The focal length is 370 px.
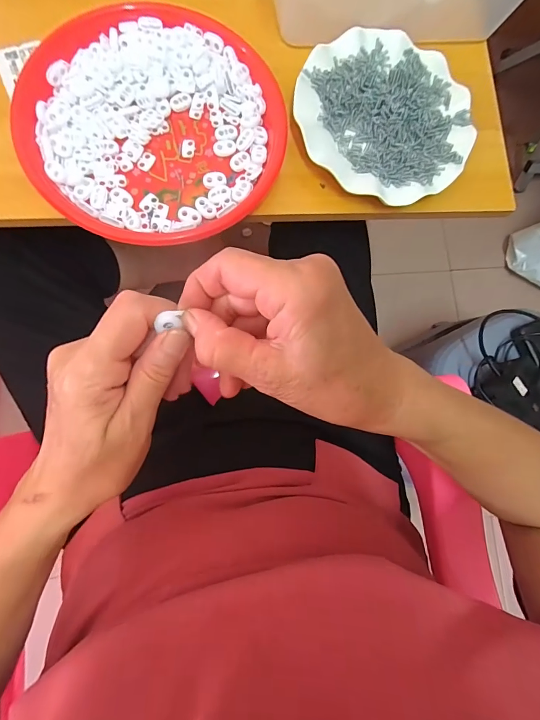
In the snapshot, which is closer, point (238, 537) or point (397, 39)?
point (238, 537)

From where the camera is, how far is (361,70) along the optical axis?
1.211 ft

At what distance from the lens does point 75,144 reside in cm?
33.2

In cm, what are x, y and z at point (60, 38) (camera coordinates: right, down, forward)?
(-19.0, -29.2, 33.3)

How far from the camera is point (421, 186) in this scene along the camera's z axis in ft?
1.171

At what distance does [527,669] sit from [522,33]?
3.791 feet

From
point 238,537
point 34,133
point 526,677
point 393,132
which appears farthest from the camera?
point 393,132

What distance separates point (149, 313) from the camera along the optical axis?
18.7 centimetres

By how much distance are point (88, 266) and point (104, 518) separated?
0.963ft

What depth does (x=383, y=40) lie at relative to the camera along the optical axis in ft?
1.221

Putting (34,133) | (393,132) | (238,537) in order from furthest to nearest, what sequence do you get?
(393,132)
(34,133)
(238,537)

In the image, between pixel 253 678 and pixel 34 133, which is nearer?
pixel 253 678

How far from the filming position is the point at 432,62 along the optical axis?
37.5 cm

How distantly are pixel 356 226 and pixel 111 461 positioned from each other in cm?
41.4

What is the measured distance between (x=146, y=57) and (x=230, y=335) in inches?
13.12

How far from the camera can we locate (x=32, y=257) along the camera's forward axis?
0.416 meters

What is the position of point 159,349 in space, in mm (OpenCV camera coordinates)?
(-58, -5, 191)

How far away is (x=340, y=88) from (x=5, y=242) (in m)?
0.385

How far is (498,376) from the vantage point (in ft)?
1.710

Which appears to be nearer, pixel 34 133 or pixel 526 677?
pixel 526 677

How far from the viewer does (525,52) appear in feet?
2.656

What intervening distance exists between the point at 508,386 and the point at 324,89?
438 mm

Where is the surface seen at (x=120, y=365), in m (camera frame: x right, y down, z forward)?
(-0.075, 0.003, 0.185)
